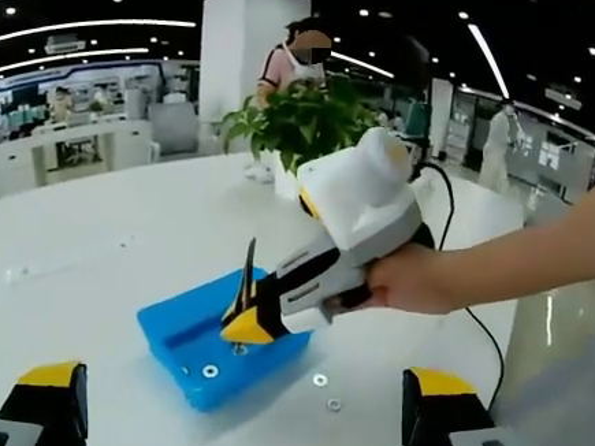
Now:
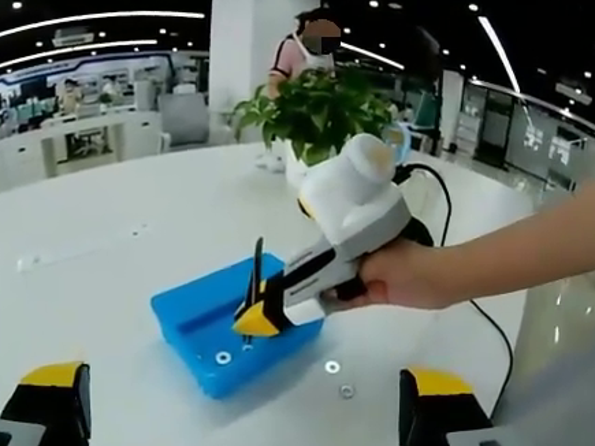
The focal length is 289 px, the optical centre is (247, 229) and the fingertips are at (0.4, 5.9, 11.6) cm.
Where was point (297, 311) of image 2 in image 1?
[296, 319]
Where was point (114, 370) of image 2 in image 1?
[102, 382]
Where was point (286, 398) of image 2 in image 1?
[274, 412]
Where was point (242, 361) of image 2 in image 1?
[230, 374]
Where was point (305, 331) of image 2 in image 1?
[295, 342]
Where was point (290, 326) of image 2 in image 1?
[286, 334]
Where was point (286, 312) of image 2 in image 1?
[284, 320]
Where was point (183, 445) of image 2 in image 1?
out of view
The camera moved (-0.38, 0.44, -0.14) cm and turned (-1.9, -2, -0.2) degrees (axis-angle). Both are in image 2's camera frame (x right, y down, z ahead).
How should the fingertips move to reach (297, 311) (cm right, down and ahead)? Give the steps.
Same point in image 1: (296, 319)
Lens distortion: small
With the camera's turn undone = (296, 319) rotated by (1.9, 2, 0.2) degrees = (306, 309)
Disparity in x = 306 - 297 = 9 px, too small to triangulate
Depth ~ 21.8 cm
Right of the camera ~ 3.9 cm
Down from the camera ~ 6.4 cm
From the fingertips = (right, down, depth) - fingertips = (3.9, 6.4, 21.8) - (0.4, 5.9, 11.6) = (3.5, 0.5, 10.2) cm
Would closing now pinch that exact spot? no
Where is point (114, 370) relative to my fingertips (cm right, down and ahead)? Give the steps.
Same point in image 1: (102, 382)
Lens distortion: too large to triangulate
Depth ~ 26.2 cm
Right of the camera ~ -14.4 cm
Down from the camera ~ 15.2 cm
From the fingertips = (right, down, depth) - fingertips = (-14.4, 15.2, 26.2) - (0.4, 5.9, 11.6) = (-14.8, 9.3, 14.6) cm
Would closing now pinch that exact spot? no
